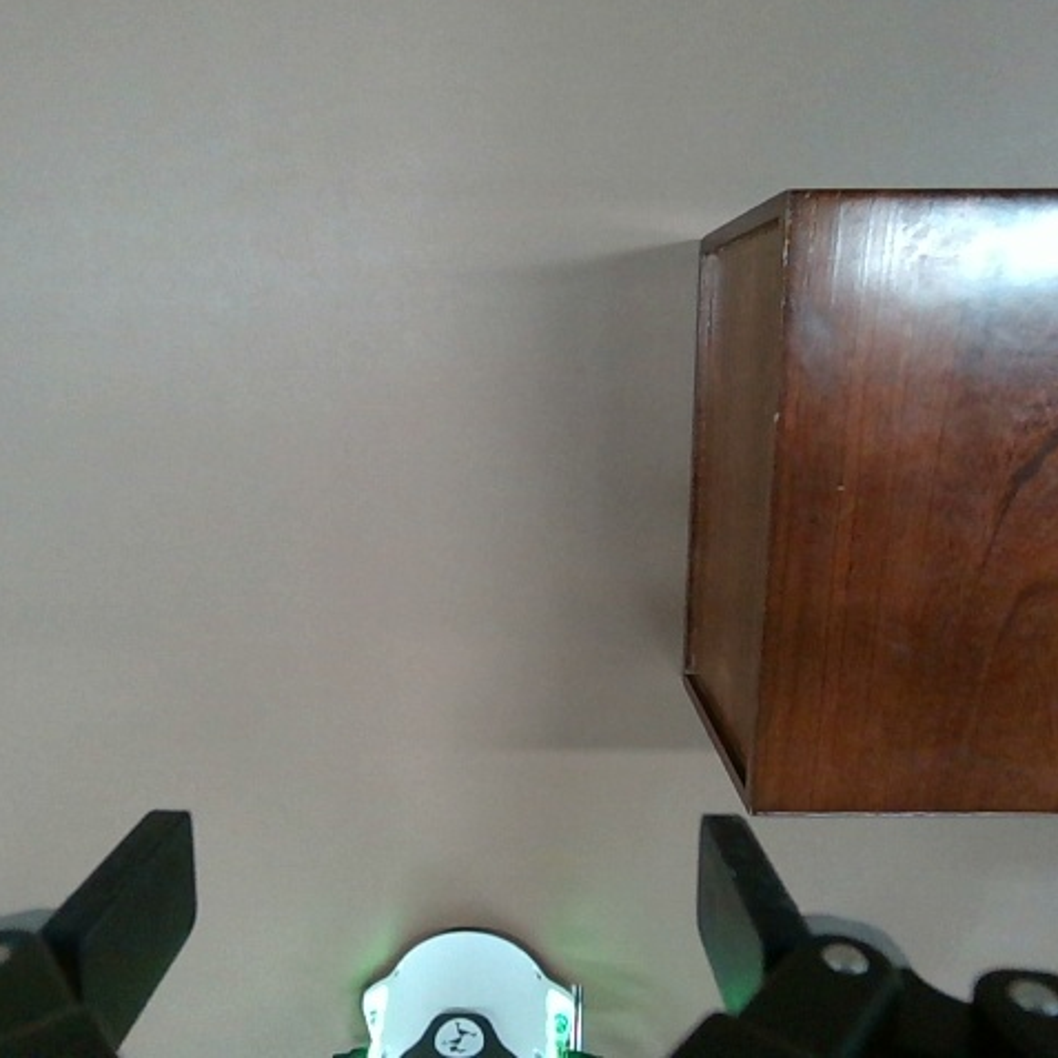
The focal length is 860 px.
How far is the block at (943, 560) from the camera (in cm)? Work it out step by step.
Real span ≈ 34.1 cm
Opposite edges: (943, 191), (943, 810)
Apparent span = 810 - 191 = 619 px
Distance = focal length · real span / apparent span = 860 · 34.1 / 619 = 47.4 cm
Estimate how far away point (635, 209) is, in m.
0.63
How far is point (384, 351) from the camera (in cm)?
65.7
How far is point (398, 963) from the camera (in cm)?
76.8
